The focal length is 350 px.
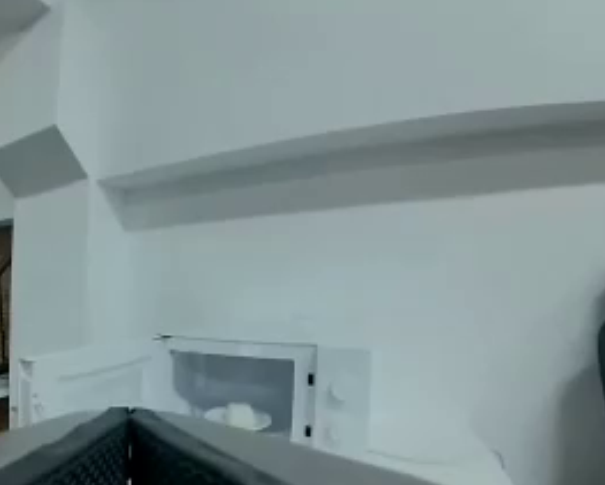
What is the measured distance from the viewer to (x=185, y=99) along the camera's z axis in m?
0.921

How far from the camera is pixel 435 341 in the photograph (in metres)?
0.930

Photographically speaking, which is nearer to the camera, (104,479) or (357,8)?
(104,479)

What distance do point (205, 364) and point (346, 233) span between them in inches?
20.50

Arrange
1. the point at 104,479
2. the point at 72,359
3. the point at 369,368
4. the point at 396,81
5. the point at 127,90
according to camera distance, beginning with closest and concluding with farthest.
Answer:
the point at 104,479, the point at 72,359, the point at 369,368, the point at 396,81, the point at 127,90

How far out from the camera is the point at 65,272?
0.893 m

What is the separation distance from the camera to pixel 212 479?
2.96 inches

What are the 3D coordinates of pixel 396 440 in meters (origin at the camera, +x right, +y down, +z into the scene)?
(0.276, 0.502, 0.911)

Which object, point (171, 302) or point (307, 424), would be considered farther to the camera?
point (171, 302)

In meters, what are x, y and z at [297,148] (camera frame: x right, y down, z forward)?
(-0.004, -0.248, 0.944)

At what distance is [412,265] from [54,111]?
1.083 metres

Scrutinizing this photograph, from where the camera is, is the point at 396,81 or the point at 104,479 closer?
the point at 104,479

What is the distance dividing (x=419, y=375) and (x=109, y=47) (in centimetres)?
139.5

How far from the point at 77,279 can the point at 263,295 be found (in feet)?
1.851

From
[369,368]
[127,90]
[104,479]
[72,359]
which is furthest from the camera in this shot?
[127,90]

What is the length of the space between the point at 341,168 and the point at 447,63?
378 mm

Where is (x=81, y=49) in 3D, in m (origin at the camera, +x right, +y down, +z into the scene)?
(-0.675, -0.670, 0.900)

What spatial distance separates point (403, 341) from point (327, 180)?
463 millimetres

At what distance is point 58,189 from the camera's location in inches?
36.66

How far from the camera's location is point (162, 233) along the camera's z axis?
1060 millimetres

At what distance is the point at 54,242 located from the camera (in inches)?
35.92

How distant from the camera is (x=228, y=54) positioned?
920 millimetres

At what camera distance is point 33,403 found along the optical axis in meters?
0.370
